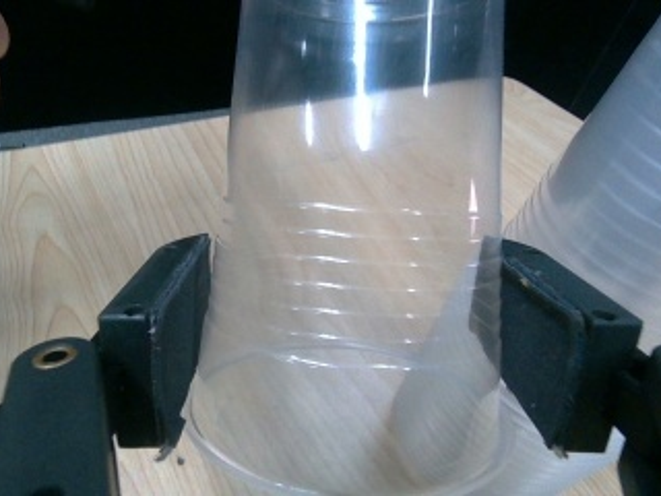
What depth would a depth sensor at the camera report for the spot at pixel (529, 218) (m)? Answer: 0.127 m
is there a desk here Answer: Yes
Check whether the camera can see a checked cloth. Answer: No
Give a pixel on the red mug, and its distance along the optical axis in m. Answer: No red mug in view
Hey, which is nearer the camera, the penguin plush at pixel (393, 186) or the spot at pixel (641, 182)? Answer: Can't see any penguin plush
